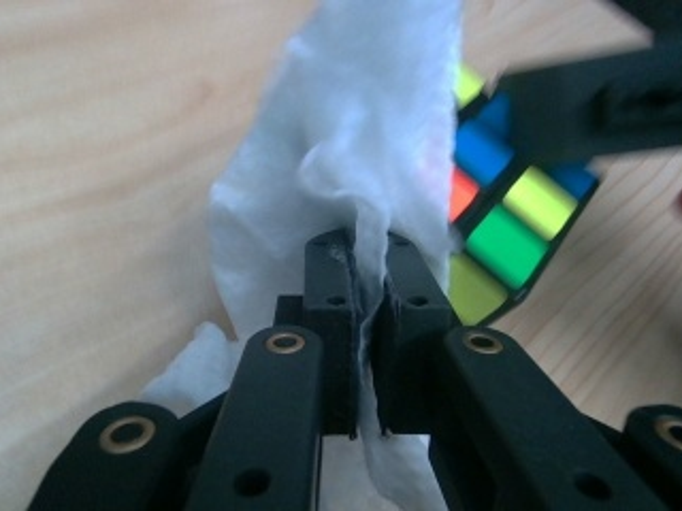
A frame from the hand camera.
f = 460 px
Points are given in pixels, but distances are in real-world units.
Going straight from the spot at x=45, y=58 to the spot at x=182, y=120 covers 0.054 meters.
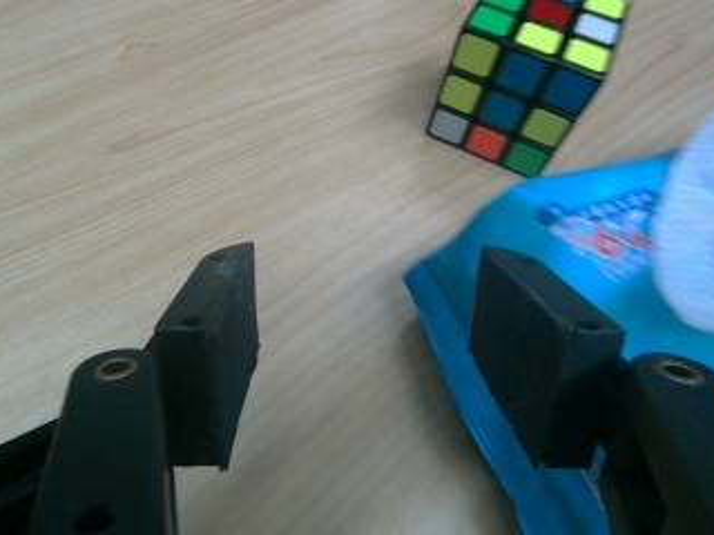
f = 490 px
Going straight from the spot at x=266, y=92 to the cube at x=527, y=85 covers 0.120 meters.
